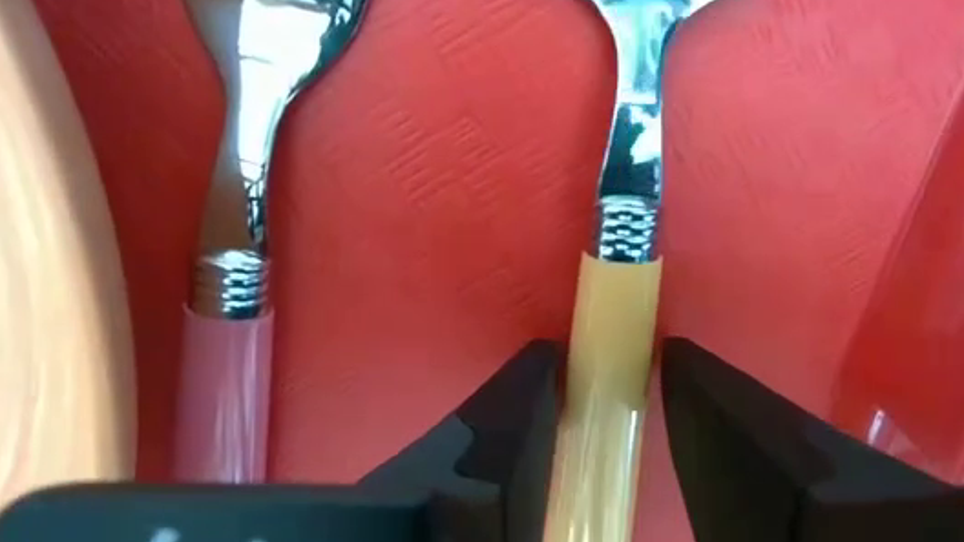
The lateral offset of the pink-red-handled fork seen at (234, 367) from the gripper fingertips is 6.0 centimetres left.
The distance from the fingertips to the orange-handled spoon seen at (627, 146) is 4.0 centimetres.
